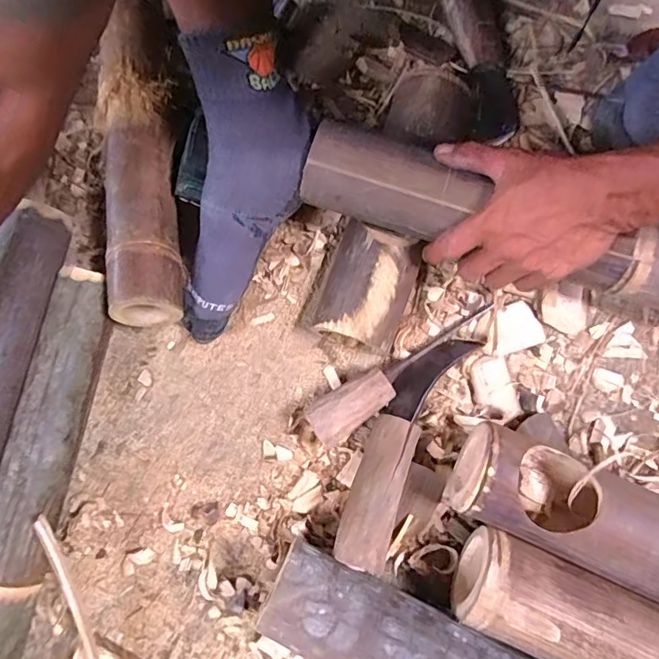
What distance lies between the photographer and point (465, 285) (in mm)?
484

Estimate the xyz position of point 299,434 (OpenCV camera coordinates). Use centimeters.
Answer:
(-2.8, 10.0, 47.3)

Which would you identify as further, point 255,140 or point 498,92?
point 498,92

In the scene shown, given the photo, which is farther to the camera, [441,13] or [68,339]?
[441,13]

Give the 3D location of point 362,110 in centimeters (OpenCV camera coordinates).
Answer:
(3.6, -23.7, 53.7)

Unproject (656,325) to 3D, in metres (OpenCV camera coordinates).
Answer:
(0.321, -0.004, 0.487)

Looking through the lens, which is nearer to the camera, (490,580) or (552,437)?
(490,580)

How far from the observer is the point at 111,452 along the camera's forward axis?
18.77 inches

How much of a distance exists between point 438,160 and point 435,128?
3.09 inches

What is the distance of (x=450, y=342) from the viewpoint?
47.0cm

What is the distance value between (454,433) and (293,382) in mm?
160

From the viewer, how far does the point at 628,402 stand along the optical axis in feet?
1.55

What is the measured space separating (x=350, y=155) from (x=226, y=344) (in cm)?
21.5

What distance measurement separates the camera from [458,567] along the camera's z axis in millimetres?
428

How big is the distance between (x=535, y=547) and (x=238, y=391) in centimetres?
29.2

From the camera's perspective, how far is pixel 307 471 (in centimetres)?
46.4

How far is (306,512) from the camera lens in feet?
1.49

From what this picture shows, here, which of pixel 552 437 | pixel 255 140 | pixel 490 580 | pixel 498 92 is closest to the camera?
pixel 490 580

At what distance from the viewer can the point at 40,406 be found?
0.43 m

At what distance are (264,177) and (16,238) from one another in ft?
0.76

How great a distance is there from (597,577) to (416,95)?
17.67 inches

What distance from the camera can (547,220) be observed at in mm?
385

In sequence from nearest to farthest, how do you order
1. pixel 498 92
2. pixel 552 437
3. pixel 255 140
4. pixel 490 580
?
pixel 490 580 → pixel 255 140 → pixel 552 437 → pixel 498 92
